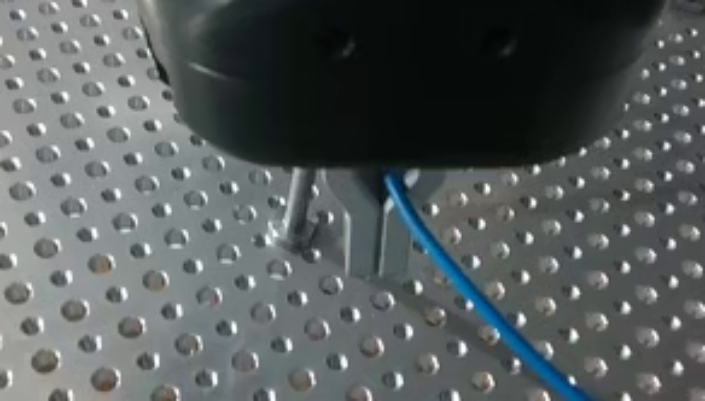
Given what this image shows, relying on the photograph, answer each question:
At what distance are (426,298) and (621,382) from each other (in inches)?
2.97

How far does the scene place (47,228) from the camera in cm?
26.2

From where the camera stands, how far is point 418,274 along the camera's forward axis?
281mm

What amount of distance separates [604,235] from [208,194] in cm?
16.4

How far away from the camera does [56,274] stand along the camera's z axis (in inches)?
9.95

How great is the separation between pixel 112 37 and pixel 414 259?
170mm

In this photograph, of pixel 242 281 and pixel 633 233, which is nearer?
pixel 242 281

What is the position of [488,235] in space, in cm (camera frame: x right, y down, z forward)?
(5.5, 1.4, 29.9)

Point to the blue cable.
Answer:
(505, 332)

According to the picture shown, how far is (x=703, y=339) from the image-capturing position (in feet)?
0.94

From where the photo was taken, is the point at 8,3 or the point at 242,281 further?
the point at 8,3

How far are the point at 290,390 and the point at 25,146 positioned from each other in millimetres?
143

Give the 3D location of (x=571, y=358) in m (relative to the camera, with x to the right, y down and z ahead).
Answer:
(0.079, 0.058, 0.270)

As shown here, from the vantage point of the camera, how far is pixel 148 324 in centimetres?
24.6

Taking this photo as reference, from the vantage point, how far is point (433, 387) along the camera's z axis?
0.829ft

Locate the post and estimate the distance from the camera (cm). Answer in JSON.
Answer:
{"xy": [295, 208], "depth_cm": 26.7}

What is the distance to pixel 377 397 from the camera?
0.807 ft

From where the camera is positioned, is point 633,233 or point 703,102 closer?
point 633,233

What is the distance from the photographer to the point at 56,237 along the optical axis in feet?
0.85
